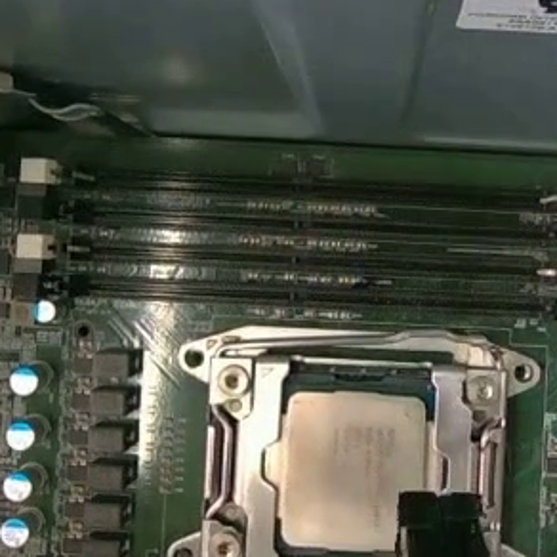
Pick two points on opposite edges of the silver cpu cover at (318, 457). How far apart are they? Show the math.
Real span ≈ 8.2 cm
Edge pixels: (207, 455), (502, 462)
Span in pixels = √((502 - 207)² + (462 - 455)²) = 295 px
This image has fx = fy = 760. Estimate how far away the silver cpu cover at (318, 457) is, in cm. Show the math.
Depth = focal length · real span / span in pixels = 760 · 8.2 / 295 = 21.1 cm
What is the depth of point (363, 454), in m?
0.207
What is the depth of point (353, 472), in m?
0.207
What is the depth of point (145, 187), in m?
0.215
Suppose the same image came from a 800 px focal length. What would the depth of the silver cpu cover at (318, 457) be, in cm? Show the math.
Depth = focal length · real span / span in pixels = 800 · 8.2 / 295 = 22.2 cm
